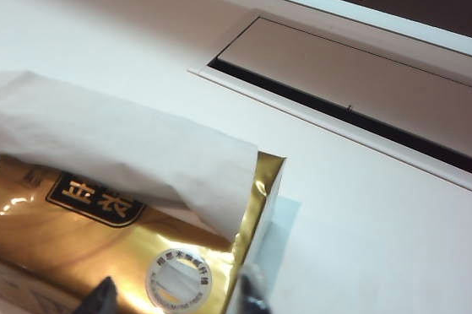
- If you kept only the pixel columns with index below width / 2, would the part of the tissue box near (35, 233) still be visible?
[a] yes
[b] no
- a
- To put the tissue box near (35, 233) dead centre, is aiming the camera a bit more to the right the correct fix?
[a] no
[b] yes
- a
